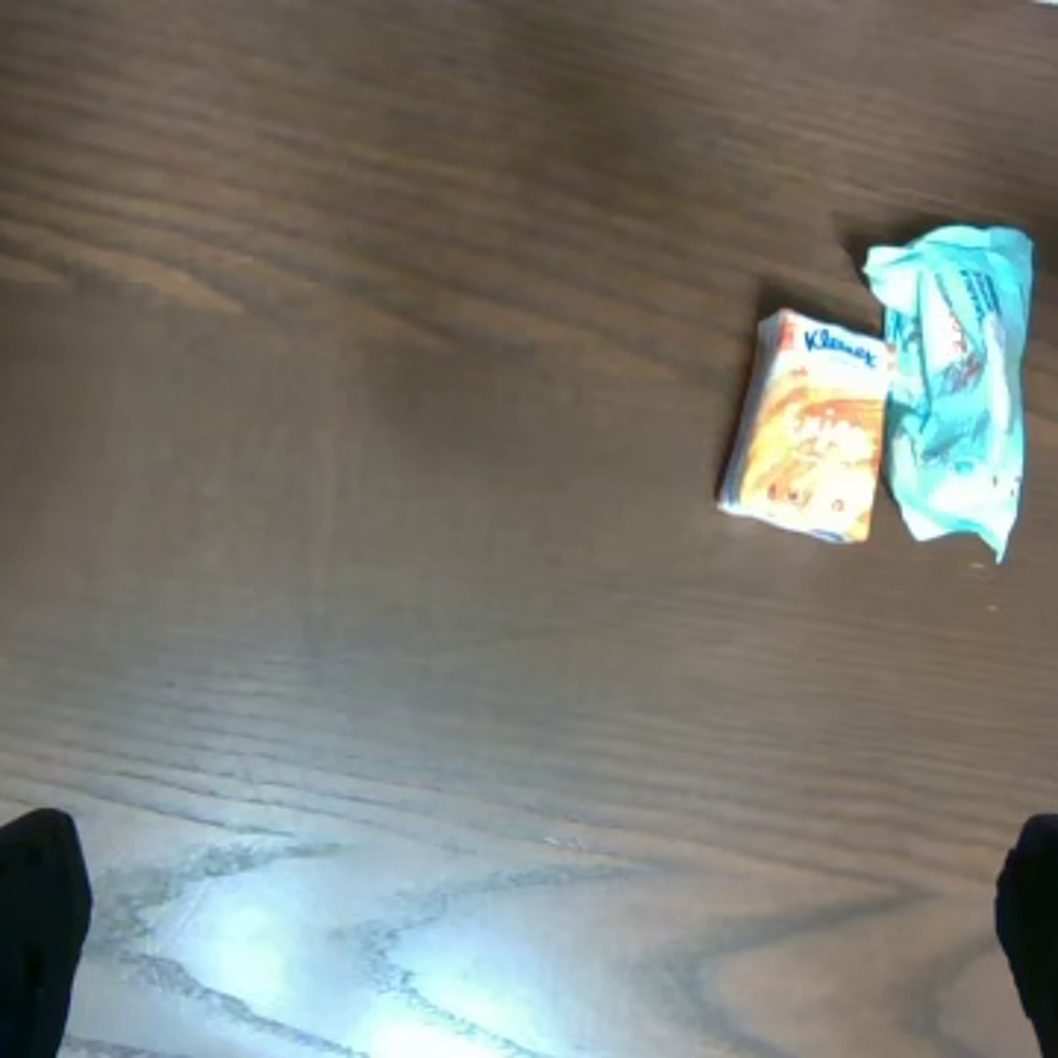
Query: How long is the Kleenex at (812, 427), measured along its longest visible side? Answer in a sentence.
Result: The maximum extent of the Kleenex at (812, 427) is roughly 7.5 cm.
Query: How wide do my fingers need to spread to hold the Kleenex at (812, 427)? Answer in a sentence.
Result: The width of the Kleenex at (812, 427) is 5.0 cm.
